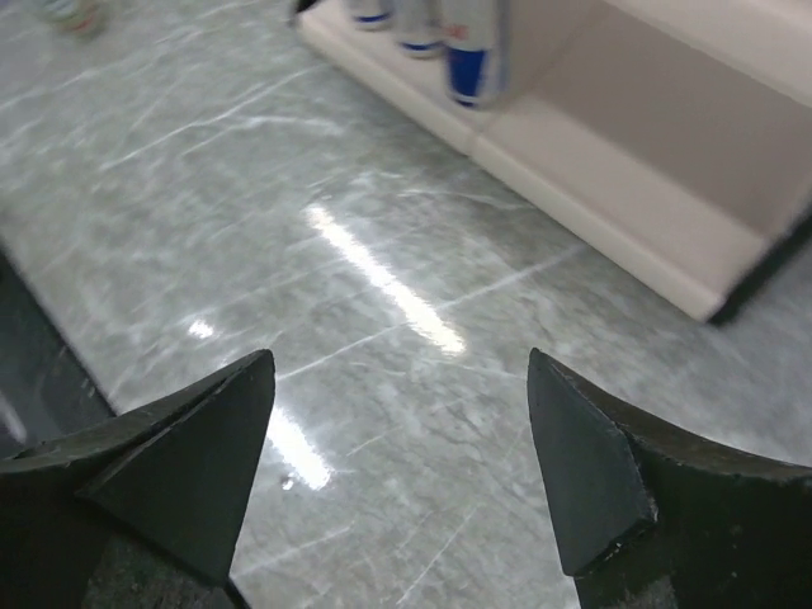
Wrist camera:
Input: To bring the bottle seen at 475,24 over to the cream board seen at 666,157, does the robot need to move it down or up in the image?
Output: Down.
Input: How should the gripper move laterally to back off from the cream board seen at 666,157: to the right or to the left?
Output: Left.
Input: What horizontal direction, left or right, takes the bottle to the cream board seen at 666,157 in this picture?
Output: Right.
